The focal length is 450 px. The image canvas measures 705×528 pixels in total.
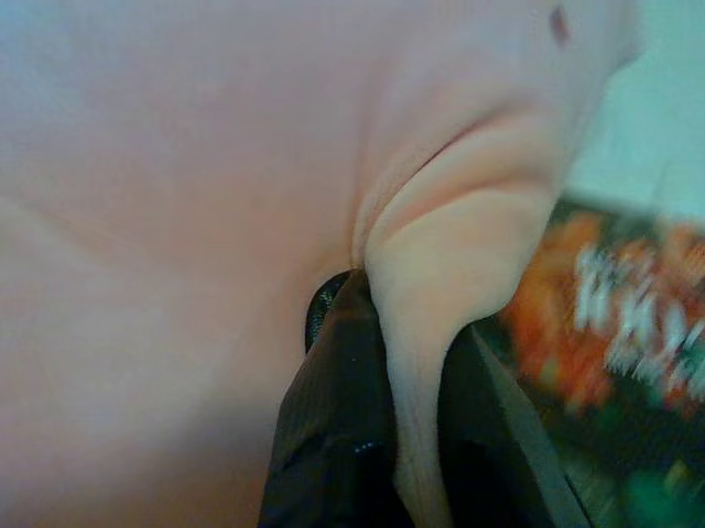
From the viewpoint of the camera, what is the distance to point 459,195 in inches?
3.57

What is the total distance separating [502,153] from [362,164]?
0.031 meters

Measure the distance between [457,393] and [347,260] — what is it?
4.4 cm

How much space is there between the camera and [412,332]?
0.067 metres

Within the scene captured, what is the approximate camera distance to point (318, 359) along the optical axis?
66 mm

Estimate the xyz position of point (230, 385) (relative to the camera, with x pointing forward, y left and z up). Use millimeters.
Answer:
(87, 23, -24)

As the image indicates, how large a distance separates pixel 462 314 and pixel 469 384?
0.012 meters

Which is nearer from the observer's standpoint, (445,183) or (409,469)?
(409,469)

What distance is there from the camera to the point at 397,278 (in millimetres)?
75

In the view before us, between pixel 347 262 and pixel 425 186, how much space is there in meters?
0.023

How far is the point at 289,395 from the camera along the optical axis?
0.216ft

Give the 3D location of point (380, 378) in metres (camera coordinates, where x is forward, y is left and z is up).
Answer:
(0.061, -0.004, -0.016)

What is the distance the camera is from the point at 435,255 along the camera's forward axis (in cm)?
7.8

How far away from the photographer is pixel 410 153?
0.096 m

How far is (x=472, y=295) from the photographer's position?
0.236ft

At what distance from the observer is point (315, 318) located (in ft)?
0.305

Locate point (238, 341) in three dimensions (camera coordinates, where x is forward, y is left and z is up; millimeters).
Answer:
(90, 22, -16)

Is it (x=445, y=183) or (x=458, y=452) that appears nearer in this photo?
(x=458, y=452)

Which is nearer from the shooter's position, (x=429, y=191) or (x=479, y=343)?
(x=479, y=343)
